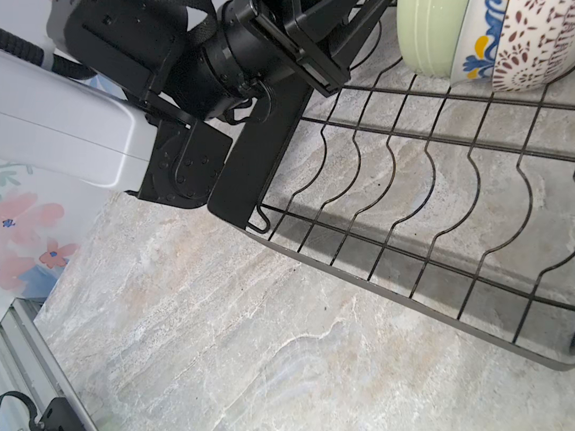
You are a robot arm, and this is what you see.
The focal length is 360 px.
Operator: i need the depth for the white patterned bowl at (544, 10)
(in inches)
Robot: 7.5 in.
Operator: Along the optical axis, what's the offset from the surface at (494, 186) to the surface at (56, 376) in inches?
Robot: 9.3 in.
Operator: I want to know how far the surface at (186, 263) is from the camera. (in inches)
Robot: 17.0 in.
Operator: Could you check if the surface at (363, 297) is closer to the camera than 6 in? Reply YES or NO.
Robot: NO.
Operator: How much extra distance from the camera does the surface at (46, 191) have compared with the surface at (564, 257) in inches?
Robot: 15.0 in.
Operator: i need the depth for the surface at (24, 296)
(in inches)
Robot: 24.5 in.
